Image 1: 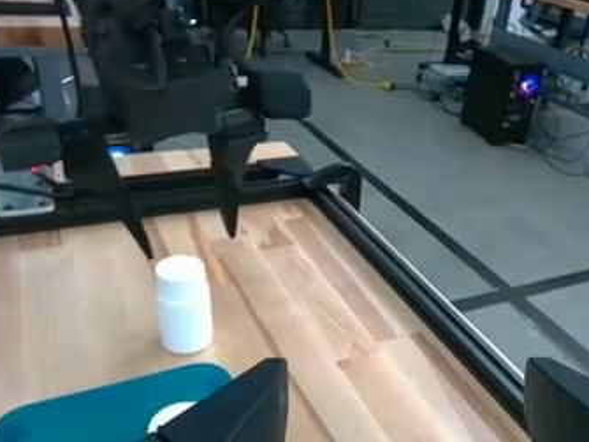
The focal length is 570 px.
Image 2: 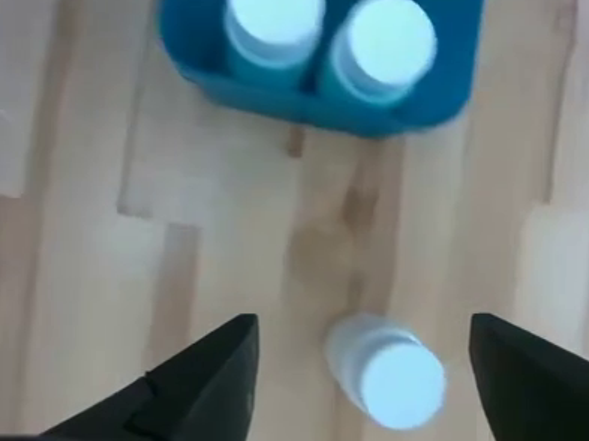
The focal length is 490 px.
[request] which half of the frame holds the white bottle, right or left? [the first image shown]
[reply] left
